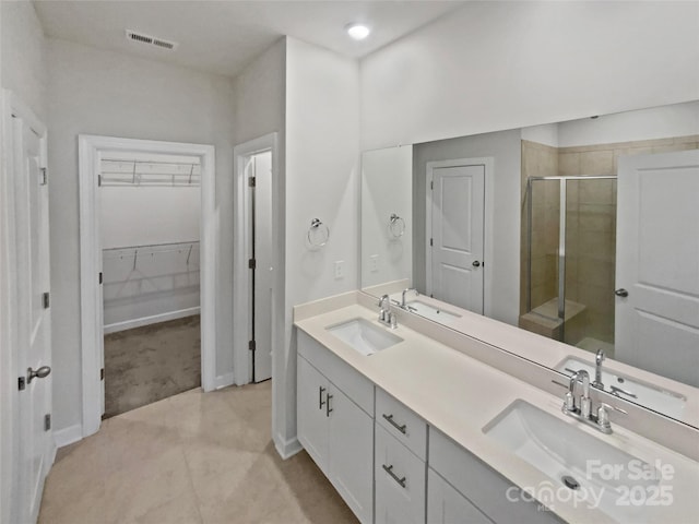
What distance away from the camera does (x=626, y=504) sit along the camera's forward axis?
1.04 meters

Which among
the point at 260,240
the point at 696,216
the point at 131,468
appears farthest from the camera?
the point at 260,240

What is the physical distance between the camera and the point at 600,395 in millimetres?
1334

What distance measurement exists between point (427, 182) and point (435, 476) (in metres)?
1.51

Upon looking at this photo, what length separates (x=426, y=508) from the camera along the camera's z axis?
53.7 inches

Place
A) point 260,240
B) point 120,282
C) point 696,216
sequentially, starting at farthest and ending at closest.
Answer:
point 120,282 → point 260,240 → point 696,216

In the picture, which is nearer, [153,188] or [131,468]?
[131,468]

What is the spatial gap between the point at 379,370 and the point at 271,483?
3.62ft

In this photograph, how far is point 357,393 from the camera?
5.77 ft

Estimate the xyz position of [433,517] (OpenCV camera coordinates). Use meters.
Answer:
(0.31, 0.96, 1.34)

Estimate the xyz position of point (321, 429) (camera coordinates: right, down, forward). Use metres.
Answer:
(-0.16, 0.98, 2.09)

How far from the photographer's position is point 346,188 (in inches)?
99.0

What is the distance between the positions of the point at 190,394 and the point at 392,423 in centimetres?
225

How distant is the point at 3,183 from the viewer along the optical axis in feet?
4.43

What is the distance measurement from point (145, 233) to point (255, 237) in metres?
2.32

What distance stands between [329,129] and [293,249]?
84 cm

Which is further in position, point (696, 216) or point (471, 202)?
point (471, 202)

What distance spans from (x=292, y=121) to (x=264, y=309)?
1.75 metres

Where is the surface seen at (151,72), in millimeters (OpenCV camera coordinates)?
(-1457, -1393, 2619)

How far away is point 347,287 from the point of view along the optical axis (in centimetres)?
262

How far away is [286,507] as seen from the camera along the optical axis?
1.96m

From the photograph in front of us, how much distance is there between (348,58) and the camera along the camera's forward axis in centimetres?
245
